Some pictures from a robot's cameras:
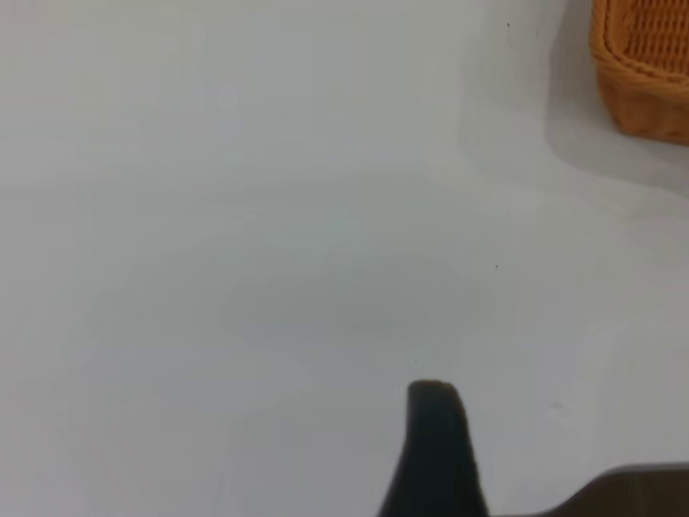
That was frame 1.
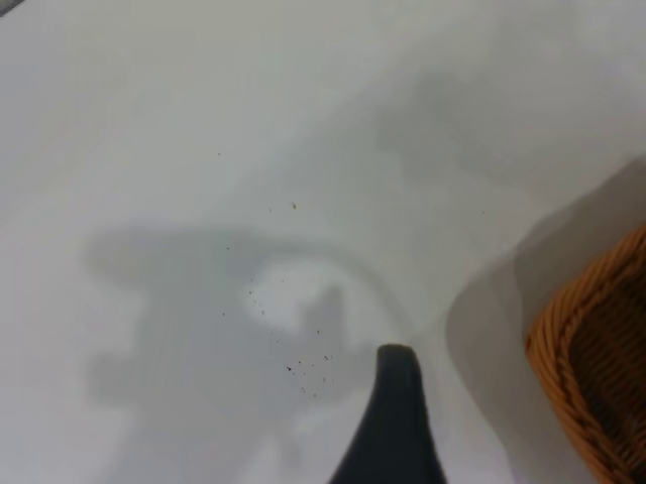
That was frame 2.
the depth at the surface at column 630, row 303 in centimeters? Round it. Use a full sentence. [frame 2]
The camera's distance to the surface at column 630, row 303 comes out to 34 centimeters.
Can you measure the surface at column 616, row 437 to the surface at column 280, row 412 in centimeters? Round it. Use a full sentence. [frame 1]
The surface at column 280, row 412 lies at a distance from the surface at column 616, row 437 of about 20 centimeters.
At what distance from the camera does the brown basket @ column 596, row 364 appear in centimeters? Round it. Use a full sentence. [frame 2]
Looking through the camera, the brown basket @ column 596, row 364 is about 34 centimeters away.
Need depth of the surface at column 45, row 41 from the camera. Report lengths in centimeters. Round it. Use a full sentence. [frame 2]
From where the picture was taken, the surface at column 45, row 41 is about 35 centimeters away.
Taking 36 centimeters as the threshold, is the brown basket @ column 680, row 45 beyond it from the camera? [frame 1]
Yes.
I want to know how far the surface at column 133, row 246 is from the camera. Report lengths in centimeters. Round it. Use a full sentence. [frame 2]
The z-distance from the camera to the surface at column 133, row 246 is 35 centimeters.
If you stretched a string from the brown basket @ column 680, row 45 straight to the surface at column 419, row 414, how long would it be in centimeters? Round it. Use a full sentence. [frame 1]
The brown basket @ column 680, row 45 and the surface at column 419, row 414 are 54 centimeters apart.
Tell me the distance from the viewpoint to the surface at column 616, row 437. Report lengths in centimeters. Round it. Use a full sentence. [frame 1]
The distance between the lens and the surface at column 616, row 437 is 47 centimeters.
